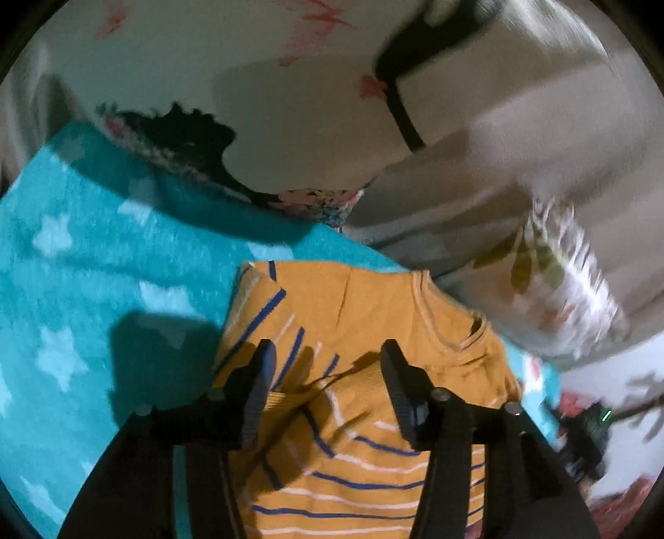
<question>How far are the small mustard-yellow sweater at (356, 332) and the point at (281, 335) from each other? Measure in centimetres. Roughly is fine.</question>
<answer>7 centimetres.</answer>
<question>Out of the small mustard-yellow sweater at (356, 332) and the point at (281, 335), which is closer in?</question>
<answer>The point at (281, 335).</answer>
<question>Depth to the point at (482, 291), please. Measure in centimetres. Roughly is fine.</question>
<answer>28 centimetres.</answer>
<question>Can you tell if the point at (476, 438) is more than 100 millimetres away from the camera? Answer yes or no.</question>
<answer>No.</answer>
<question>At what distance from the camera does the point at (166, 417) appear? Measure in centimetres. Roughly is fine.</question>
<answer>6 centimetres.</answer>
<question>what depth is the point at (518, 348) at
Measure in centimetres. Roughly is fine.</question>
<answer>35 centimetres.</answer>
